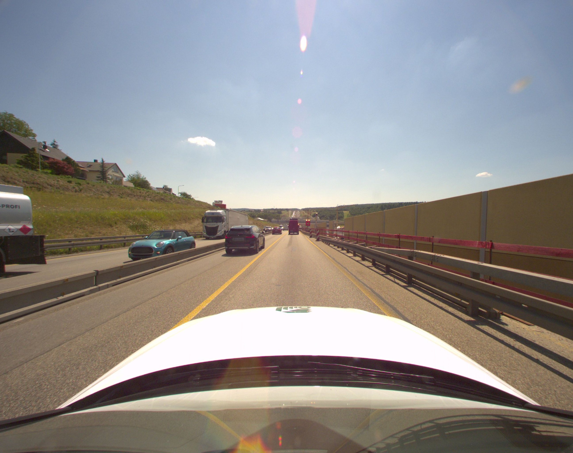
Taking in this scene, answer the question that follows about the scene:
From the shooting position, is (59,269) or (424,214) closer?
(59,269)

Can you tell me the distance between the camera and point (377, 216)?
2050cm

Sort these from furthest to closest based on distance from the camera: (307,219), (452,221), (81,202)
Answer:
(307,219), (81,202), (452,221)

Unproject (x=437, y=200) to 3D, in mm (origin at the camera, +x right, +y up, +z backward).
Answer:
(8165, 1335, -11887)

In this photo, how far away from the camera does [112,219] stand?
22792 mm

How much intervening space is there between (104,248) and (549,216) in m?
22.5

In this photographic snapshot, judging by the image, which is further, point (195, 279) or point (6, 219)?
point (6, 219)

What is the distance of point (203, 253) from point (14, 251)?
6.22 metres

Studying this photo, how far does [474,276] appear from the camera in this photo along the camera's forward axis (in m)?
3.62

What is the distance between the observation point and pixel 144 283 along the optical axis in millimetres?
5895

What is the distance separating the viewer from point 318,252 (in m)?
12.2

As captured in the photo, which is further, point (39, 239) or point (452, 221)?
point (452, 221)

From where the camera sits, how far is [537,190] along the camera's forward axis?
7.03m

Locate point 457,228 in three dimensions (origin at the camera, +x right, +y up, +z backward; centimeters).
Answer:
(811, -16, -1038)

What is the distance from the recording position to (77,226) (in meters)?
18.1

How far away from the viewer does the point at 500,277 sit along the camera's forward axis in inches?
122

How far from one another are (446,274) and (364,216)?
21324 millimetres

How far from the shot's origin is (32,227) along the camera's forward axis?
7.38 m

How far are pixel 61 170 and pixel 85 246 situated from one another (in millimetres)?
51742

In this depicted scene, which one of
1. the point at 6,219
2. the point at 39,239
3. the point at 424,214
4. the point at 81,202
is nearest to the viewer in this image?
the point at 6,219

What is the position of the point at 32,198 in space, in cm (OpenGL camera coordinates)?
(-900, 93, -748)

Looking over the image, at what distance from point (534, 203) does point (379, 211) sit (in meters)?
13.0

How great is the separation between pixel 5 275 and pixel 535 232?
55.5 ft
